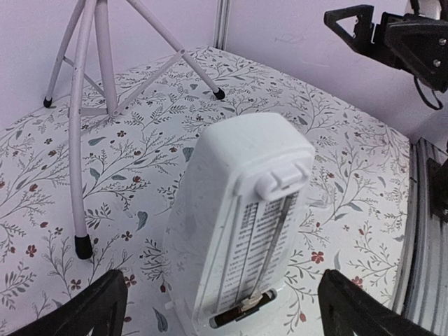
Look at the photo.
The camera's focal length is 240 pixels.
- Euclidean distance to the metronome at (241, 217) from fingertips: 0.04 metres
